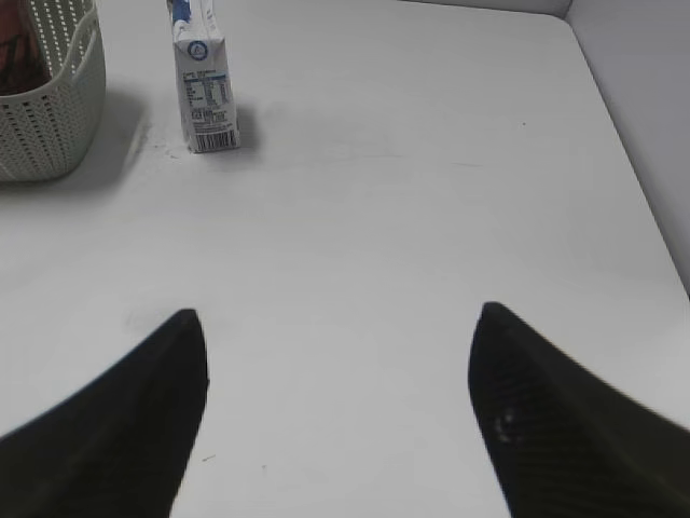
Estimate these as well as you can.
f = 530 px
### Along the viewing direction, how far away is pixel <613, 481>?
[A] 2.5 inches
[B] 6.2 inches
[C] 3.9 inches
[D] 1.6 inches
A

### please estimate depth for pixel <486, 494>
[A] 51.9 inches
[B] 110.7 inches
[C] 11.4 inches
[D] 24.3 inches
C

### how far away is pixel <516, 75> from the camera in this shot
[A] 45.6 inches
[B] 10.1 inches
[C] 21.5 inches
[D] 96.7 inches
C

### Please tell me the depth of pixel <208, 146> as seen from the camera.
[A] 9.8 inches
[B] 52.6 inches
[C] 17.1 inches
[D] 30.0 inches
C

